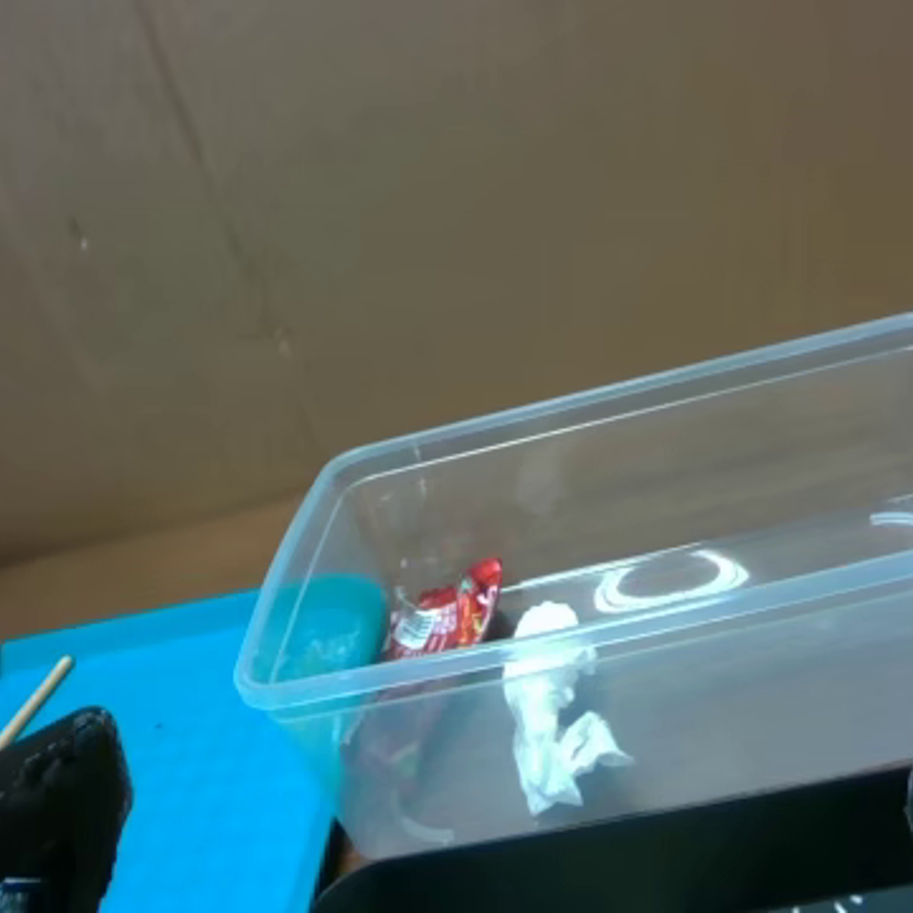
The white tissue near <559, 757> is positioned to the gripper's right.
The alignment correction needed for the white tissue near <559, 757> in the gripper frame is 0.015 meters right and 0.146 meters down.
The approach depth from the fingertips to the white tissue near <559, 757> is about 0.147 meters.
